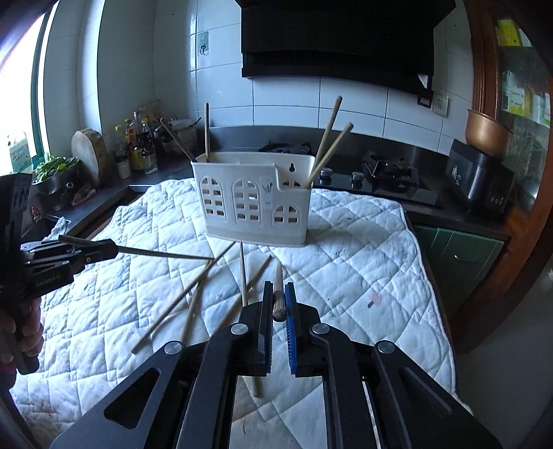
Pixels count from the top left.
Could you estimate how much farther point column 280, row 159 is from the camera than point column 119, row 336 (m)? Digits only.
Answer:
0.13
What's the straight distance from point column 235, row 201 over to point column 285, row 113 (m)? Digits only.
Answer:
0.81
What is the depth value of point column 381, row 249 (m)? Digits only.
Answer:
0.36
